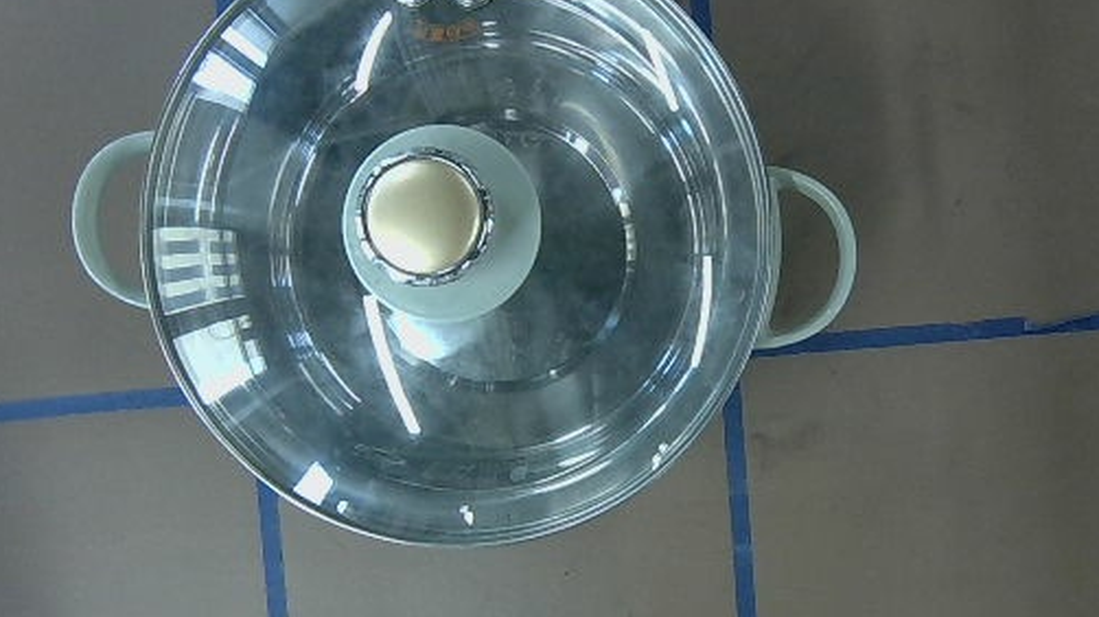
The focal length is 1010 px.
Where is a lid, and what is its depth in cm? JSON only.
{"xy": [460, 248], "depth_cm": 32.5}
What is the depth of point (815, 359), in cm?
52.1
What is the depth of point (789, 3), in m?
0.514
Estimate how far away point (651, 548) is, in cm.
52.5
